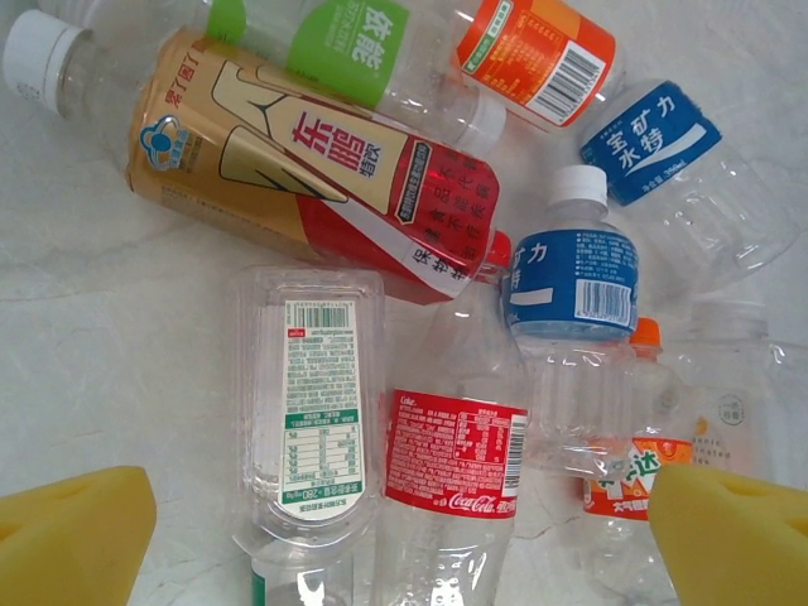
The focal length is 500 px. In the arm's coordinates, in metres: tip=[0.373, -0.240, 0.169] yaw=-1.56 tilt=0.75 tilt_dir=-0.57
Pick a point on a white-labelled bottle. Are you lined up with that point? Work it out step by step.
White-labelled bottle: pixel (309, 404)
Where the gripper would land, going straight down: (284, 442)
Offset right in the picture ≈ 0.008 m
Offset up in the picture ≈ 0.013 m
Picture right, in the arm's axes = (cos(yaw), sin(yaw)) = (cos(-1.56), sin(-1.56)) = (0.011, -1.000)
Picture up, in the arm's axes = (-sin(yaw), cos(yaw)) = (1.000, 0.011)
Move = offset right × picture right + offset up × picture up = 0.008 × (0.011, -1.000) + 0.013 × (1.000, 0.011) = (0.013, -0.008) m
Goal = tip + move = (0.373, -0.240) + (0.013, -0.008) = (0.386, -0.248) m
Length of the move = √(0.013² + (-0.008)²) = 0.015 m
Lined up (within 0.02 m)? 0.015 < 0.02, so yes
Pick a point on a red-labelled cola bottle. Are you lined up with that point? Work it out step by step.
Red-labelled cola bottle: pixel (455, 471)
Where the gripper would land, going straight down: (284, 442)
Offset right in the picture ≈ 0.068 m
Offset up in the picture ≈ -0.015 m
Picture right, in the arm's axes = (cos(yaw), sin(yaw)) = (cos(-1.56), sin(-1.56)) = (0.011, -1.000)
Picture up, in the arm's axes = (-sin(yaw), cos(yaw)) = (1.000, 0.011)
Move = offset right × picture right + offset up × picture up = 0.068 × (0.011, -1.000) + (-0.015) × (1.000, 0.011) = (-0.014, -0.068) m
Goal = tip + move = (0.373, -0.240) + (-0.014, -0.068) = (0.359, -0.308) m
Length of the move = √((-0.014)² + (-0.068)²) = 0.069 m
Lined up (within 0.02 m)? 0.069 ≥ 0.02, so no
